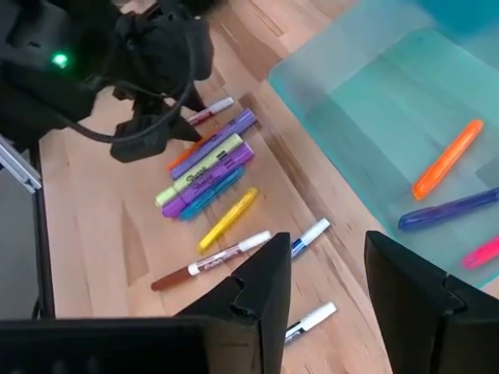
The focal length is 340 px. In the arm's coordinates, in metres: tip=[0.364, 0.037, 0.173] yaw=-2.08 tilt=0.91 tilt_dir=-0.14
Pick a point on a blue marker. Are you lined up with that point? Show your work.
Blue marker: pixel (204, 201)
Spot straight below the gripper: (413, 309)
Error right in the picture ≈ -0.199 m
Error up in the picture ≈ 0.117 m
Picture right, in the arm's axes = (cos(yaw), sin(yaw)) = (cos(-2.08), sin(-2.08)) = (-0.487, -0.873)
Picture up, in the arm's axes = (-sin(yaw), cos(yaw)) = (0.873, -0.487)
Move = error right × picture right + error up × picture up = -0.199 × (-0.487, -0.873) + 0.117 × (0.873, -0.487) = (0.199, 0.117) m
Goal = tip + move = (0.364, 0.037) + (0.199, 0.117) = (0.563, 0.154) m
Length of the move = √(0.199² + 0.117²) = 0.231 m
Lined up (within 0.02 m)? 0.231 ≥ 0.02, so no
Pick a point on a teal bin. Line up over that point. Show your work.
Teal bin: pixel (416, 67)
Spot straight below the gripper: (413, 309)
Error right in the picture ≈ 0.036 m
Error up in the picture ≈ 0.231 m
Picture right, in the arm's axes = (cos(yaw), sin(yaw)) = (cos(-2.08), sin(-2.08)) = (-0.487, -0.873)
Picture up, in the arm's axes = (-sin(yaw), cos(yaw)) = (0.873, -0.487)
Move = error right × picture right + error up × picture up = 0.036 × (-0.487, -0.873) + 0.231 × (0.873, -0.487) = (0.184, -0.144) m
Goal = tip + move = (0.364, 0.037) + (0.184, -0.144) = (0.548, -0.107) m
Length of the move = √(0.184² + (-0.144)²) = 0.234 m
Already lined up (within 0.02 m)? 0.234 ≥ 0.02, so no
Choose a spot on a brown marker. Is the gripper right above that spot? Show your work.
Brown marker: pixel (204, 264)
Spot straight below the gripper: (413, 309)
Error right in the picture ≈ -0.188 m
Error up in the picture ≈ 0.047 m
Picture right, in the arm's axes = (cos(yaw), sin(yaw)) = (cos(-2.08), sin(-2.08)) = (-0.487, -0.873)
Picture up, in the arm's axes = (-sin(yaw), cos(yaw)) = (0.873, -0.487)
Move = error right × picture right + error up × picture up = -0.188 × (-0.487, -0.873) + 0.047 × (0.873, -0.487) = (0.133, 0.141) m
Goal = tip + move = (0.364, 0.037) + (0.133, 0.141) = (0.497, 0.178) m
Length of the move = √(0.133² + 0.141²) = 0.194 m
Lined up (within 0.02 m)? 0.194 ≥ 0.02, so no
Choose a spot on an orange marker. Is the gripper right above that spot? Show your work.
Orange marker: pixel (449, 157)
Spot straight below the gripper: (413, 309)
Error right in the picture ≈ 0.047 m
Error up in the picture ≈ 0.118 m
Picture right, in the arm's axes = (cos(yaw), sin(yaw)) = (cos(-2.08), sin(-2.08)) = (-0.487, -0.873)
Picture up, in the arm's axes = (-sin(yaw), cos(yaw)) = (0.873, -0.487)
Move = error right × picture right + error up × picture up = 0.047 × (-0.487, -0.873) + 0.118 × (0.873, -0.487) = (0.080, -0.098) m
Goal = tip + move = (0.364, 0.037) + (0.080, -0.098) = (0.444, -0.061) m
Length of the move = √(0.080² + (-0.098)²) = 0.127 m
Lined up (within 0.02 m)? 0.127 ≥ 0.02, so no
